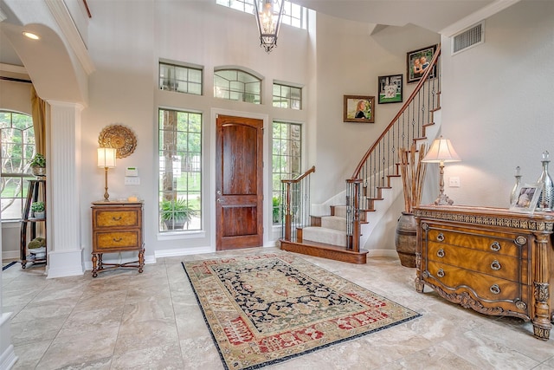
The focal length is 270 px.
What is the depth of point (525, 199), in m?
2.241
